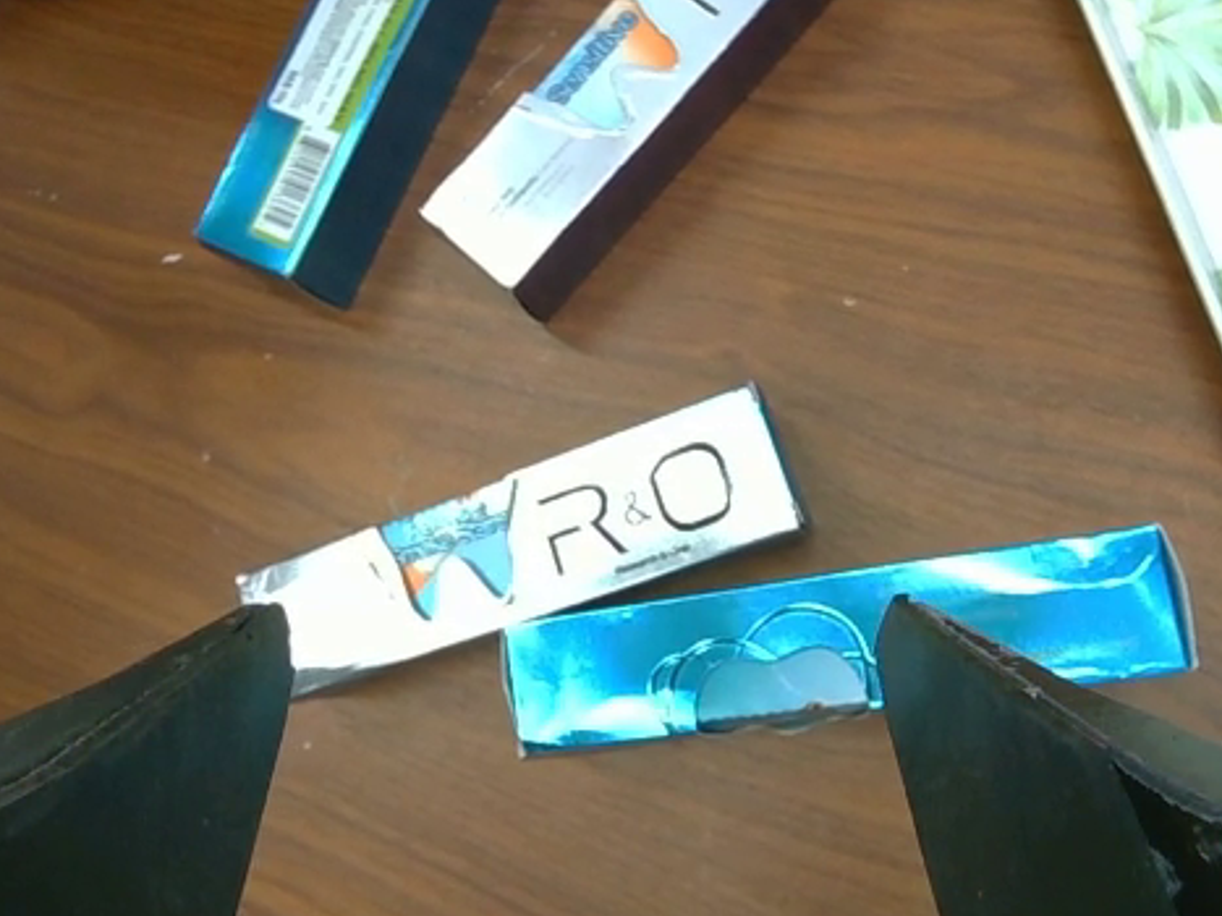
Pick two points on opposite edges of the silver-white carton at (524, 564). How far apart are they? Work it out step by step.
Physical size ~ 4.5 cm
Endpoints: (497, 483), (542, 617)
Apparent size = sqrt((542 - 497)**2 + (617 - 483)**2) = 141 px
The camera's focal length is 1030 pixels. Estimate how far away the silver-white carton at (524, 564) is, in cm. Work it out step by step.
Distance from the camera = focal length * physical size / apparent size = 1030 * 4.5 / 141 = 32.9 cm
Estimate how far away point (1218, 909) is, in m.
0.068
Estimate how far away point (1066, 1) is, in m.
0.341
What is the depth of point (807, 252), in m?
0.354
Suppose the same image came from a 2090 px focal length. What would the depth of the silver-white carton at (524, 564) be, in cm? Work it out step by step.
Distance from the camera = focal length * physical size / apparent size = 2090 * 4.5 / 141 = 66.7 cm
